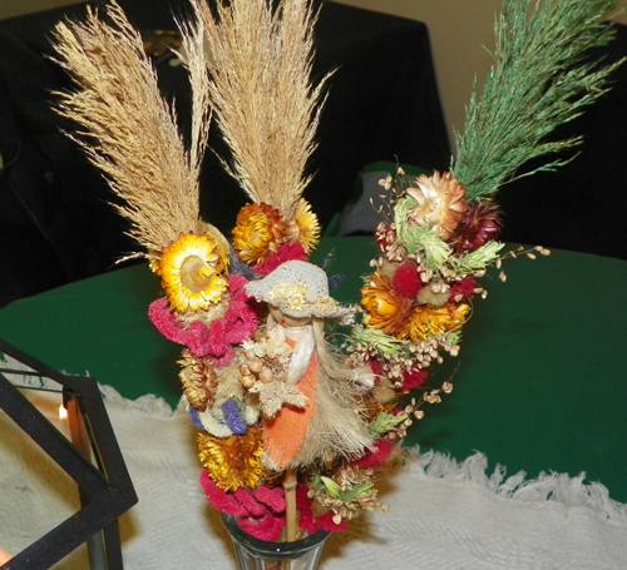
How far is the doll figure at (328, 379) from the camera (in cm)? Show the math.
Endpoints: (304, 261), (324, 460)
Real size ≈ 13.7 cm
Size in pixels = √((324 − 304)² + (460 − 261)²) = 200 px
Focal length ≈ 810 px
Depth = focal length × real size ÷ size in pixels = 810 × 13.7 ÷ 200 = 55.5 cm
